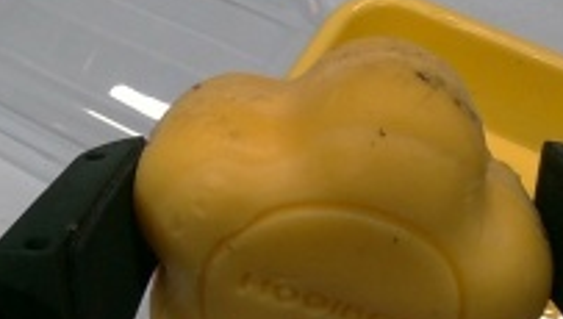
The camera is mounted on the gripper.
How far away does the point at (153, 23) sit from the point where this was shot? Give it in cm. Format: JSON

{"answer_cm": 22.8}

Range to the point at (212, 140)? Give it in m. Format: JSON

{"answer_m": 0.078}

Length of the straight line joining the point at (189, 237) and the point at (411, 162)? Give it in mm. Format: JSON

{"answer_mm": 30}

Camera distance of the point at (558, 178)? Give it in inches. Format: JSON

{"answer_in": 3.5}

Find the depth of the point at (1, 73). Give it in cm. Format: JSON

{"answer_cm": 21.9}

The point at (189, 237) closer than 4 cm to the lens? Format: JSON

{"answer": false}

